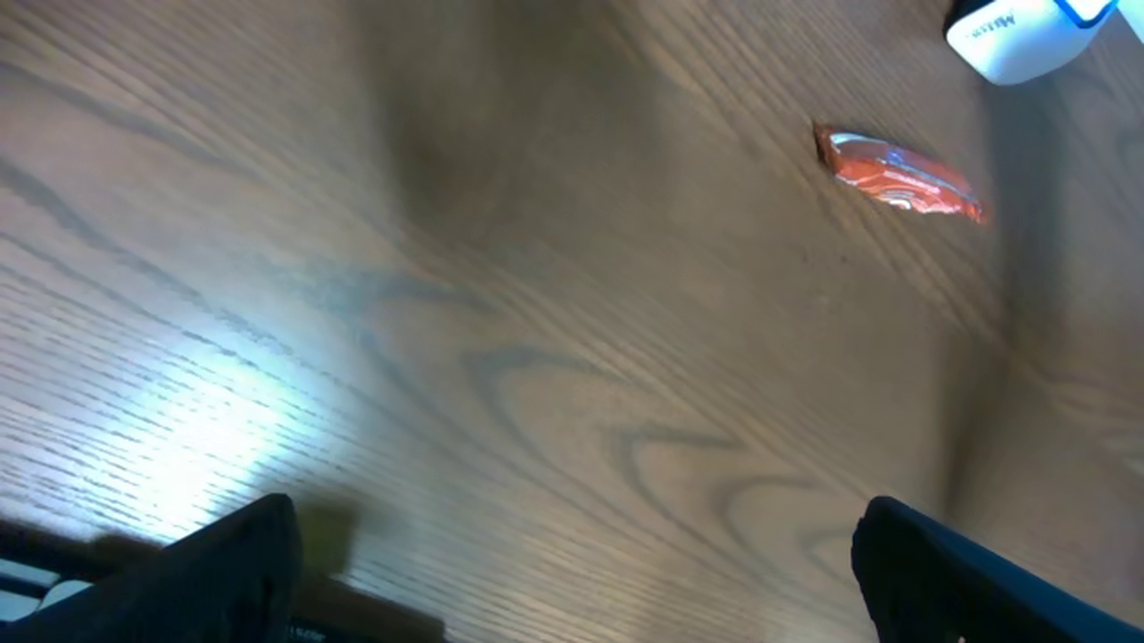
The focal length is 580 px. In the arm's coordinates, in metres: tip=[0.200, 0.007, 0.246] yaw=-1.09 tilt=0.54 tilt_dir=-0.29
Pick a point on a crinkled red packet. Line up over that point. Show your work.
Crinkled red packet: pixel (887, 170)
Spot straight below the gripper: (399, 347)
Offset right in the picture ≈ 0.344 m
Offset up in the picture ≈ 0.122 m
Picture right, in the arm's axes = (cos(yaw), sin(yaw)) = (cos(-1.09), sin(-1.09)) = (0.462, -0.887)
Picture up, in the arm's axes = (-sin(yaw), cos(yaw)) = (0.887, 0.462)
Move = offset right × picture right + offset up × picture up = 0.344 × (0.462, -0.887) + 0.122 × (0.887, 0.462) = (0.267, -0.249) m
Goal = tip + move = (0.200, 0.007) + (0.267, -0.249) = (0.467, -0.242) m
Length of the move = √(0.267² + (-0.249)²) = 0.365 m
Lined up already (within 0.02 m)? 0.365 ≥ 0.02, so no
